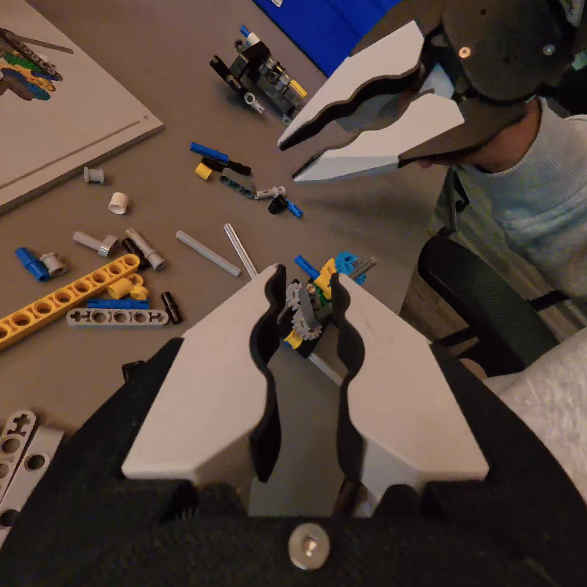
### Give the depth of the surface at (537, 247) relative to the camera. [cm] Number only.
29.6

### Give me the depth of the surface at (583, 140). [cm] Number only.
23.9

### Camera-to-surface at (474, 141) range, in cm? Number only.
19.4

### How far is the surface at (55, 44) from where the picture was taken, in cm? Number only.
20.9

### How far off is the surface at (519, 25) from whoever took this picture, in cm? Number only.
18.6

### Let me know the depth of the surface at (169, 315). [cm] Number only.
17.1

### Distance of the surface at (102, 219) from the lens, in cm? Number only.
18.1

